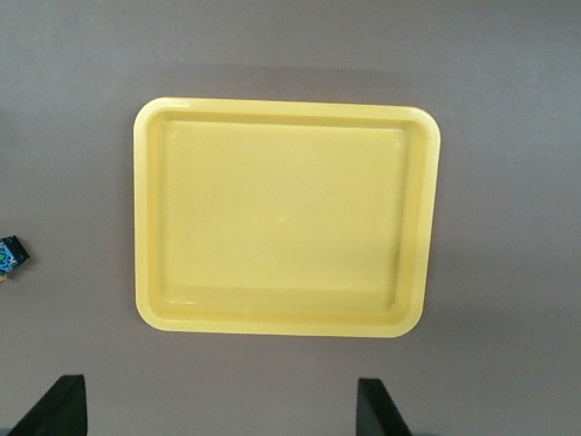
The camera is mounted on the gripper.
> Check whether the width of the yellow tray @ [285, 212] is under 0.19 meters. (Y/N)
N
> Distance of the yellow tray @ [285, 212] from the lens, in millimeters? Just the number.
540
